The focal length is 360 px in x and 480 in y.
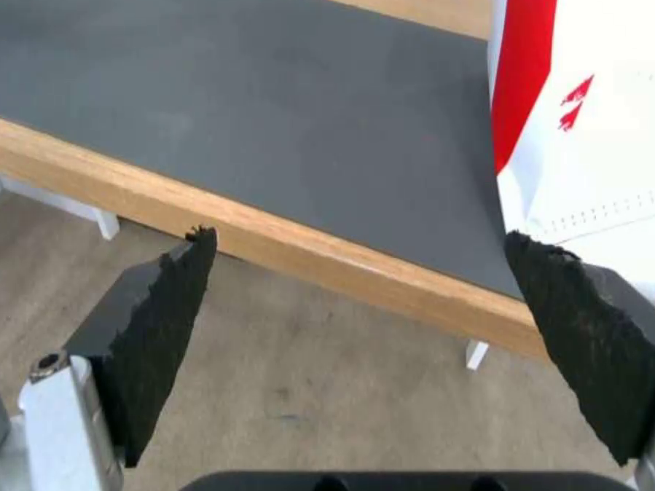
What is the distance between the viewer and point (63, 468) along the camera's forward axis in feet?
0.189

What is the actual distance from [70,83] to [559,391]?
1.417 meters

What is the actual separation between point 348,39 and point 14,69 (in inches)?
13.64

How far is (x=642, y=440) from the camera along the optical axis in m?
0.077

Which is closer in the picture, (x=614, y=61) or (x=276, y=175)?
(x=614, y=61)

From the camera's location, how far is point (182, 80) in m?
0.343

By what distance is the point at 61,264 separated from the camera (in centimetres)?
117.3

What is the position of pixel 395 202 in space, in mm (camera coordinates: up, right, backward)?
(25, 53, -271)

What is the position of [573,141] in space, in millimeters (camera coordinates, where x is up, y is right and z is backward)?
(45, 142, -198)

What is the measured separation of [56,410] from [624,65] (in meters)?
0.247

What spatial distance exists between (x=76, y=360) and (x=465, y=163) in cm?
30.4

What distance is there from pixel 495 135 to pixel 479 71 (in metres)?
0.209

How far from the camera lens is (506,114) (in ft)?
0.789

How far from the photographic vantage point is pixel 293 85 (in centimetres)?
35.9

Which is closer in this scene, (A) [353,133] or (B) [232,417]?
(A) [353,133]

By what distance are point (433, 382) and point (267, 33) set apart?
0.953m

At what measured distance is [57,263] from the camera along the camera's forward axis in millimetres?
1175

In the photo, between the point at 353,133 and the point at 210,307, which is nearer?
the point at 353,133

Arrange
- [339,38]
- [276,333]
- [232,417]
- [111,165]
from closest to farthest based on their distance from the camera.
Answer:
1. [111,165]
2. [339,38]
3. [232,417]
4. [276,333]

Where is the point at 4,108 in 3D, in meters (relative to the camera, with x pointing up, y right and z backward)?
(0.084, -0.264, -0.292)

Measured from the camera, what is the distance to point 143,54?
0.369 meters

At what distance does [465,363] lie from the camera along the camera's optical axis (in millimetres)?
1180

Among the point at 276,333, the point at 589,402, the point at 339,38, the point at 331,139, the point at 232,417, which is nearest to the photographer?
the point at 589,402
